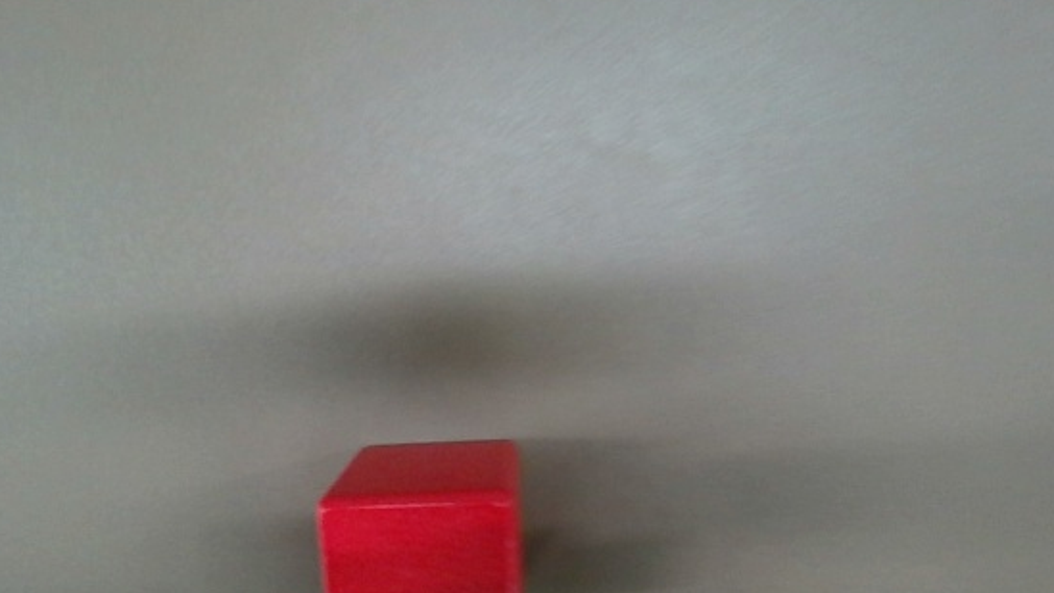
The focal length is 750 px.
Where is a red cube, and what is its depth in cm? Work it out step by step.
Pixel: (423, 557)
Opposite edges: (322, 565), (522, 557)
Span in the image = √((522 − 322)² + (565 − 557)²) = 200 px
Real span ≈ 5.2 cm
Distance from the camera = focal length × real span / span in the image = 750 × 5.2 / 200 = 19.5 cm
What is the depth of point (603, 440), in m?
0.239
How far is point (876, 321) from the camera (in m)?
0.231
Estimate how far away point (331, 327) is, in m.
0.234
